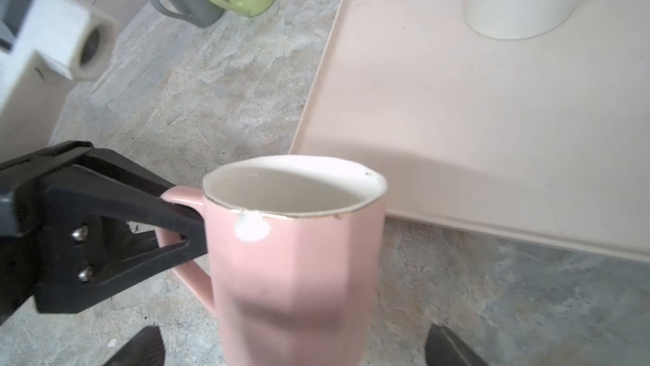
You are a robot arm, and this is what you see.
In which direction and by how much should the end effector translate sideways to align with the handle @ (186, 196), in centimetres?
Left 6 centimetres
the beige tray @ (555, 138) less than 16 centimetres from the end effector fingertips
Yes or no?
No
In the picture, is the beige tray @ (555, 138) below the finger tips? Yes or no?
No
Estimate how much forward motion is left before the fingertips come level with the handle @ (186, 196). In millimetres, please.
Approx. 67 millimetres
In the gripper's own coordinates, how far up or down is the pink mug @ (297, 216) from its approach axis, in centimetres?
Up 3 centimetres
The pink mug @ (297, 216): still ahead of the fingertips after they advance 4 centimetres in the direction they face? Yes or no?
No
